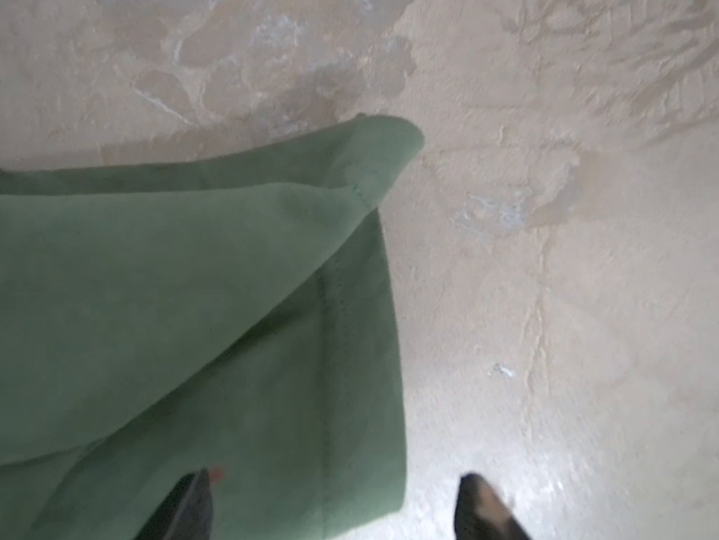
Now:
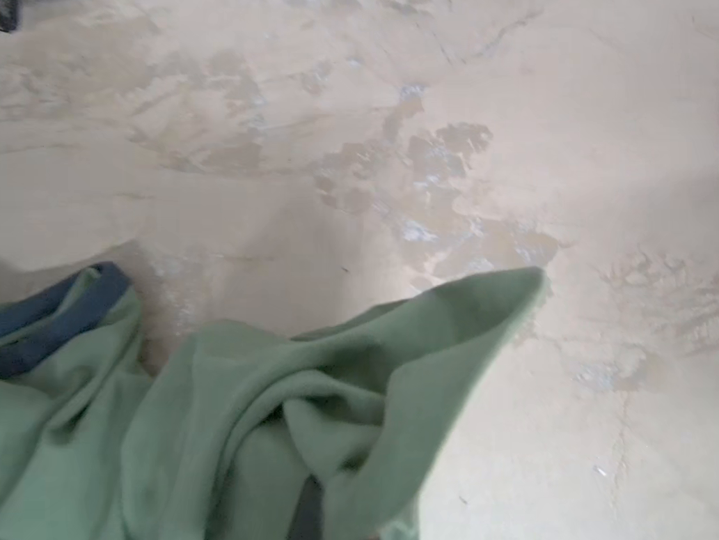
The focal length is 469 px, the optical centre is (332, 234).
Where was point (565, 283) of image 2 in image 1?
[440, 45]
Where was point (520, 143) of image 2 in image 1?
out of view
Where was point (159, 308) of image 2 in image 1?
out of view
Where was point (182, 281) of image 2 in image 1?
out of view
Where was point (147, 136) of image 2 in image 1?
out of view
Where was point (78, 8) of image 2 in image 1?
out of view
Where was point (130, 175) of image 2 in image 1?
out of view
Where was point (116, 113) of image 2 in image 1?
out of view
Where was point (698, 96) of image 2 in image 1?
out of view
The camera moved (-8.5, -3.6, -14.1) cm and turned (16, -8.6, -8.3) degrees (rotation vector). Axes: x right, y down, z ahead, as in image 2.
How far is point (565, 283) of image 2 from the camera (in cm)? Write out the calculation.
Match in image 1: (440, 45)
Lens distortion: small, but non-square pixels can throw off triangulation
Depth ≈ 29.6 cm
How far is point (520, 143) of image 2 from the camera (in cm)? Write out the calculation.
Match in image 1: out of view, so can't triangulate
Depth ≈ 32.7 cm
